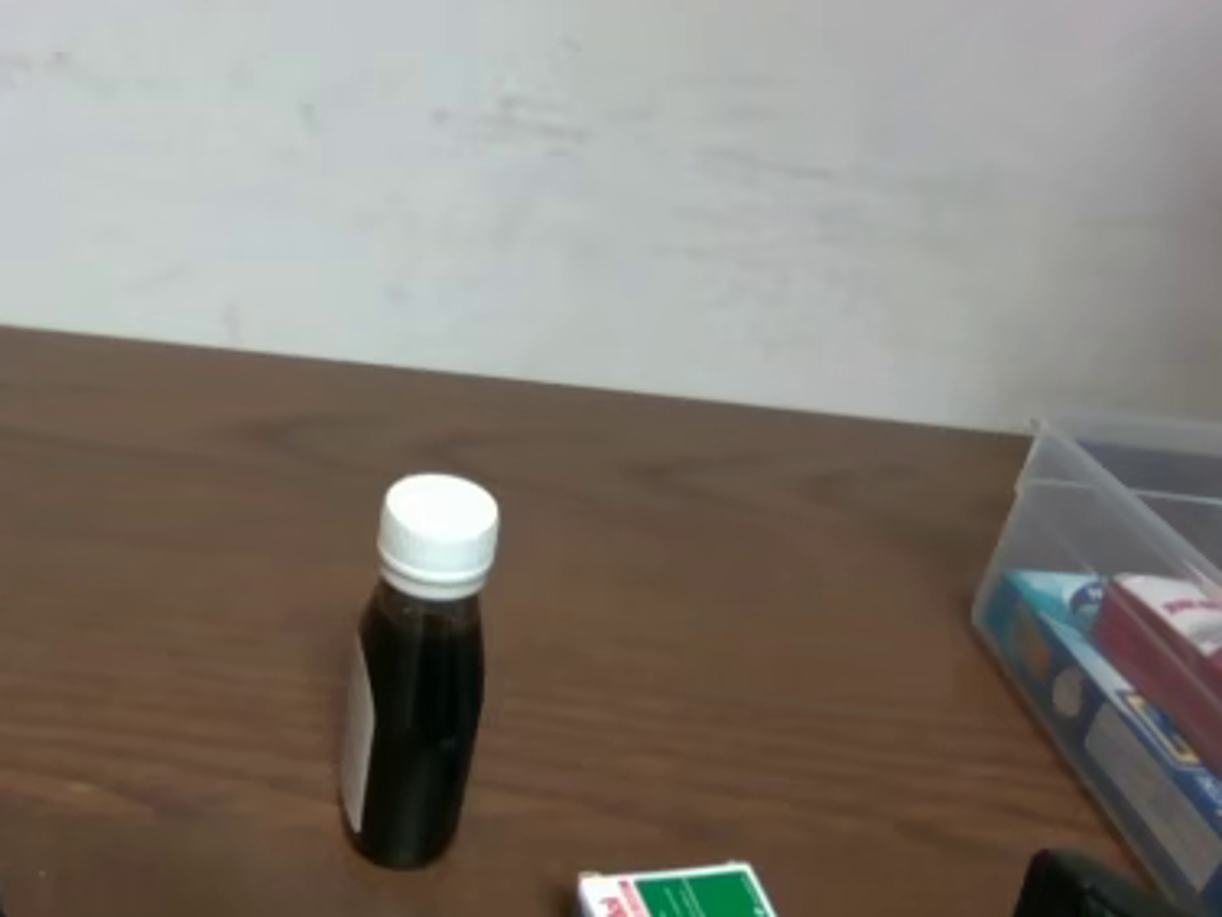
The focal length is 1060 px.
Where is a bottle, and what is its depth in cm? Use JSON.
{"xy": [417, 684], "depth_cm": 27.7}
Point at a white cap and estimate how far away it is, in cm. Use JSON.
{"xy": [437, 534], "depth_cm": 25.9}
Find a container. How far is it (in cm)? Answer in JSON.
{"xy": [1197, 502], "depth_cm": 44.0}
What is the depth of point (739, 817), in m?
0.349
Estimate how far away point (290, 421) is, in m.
0.545
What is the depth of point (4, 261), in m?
0.576
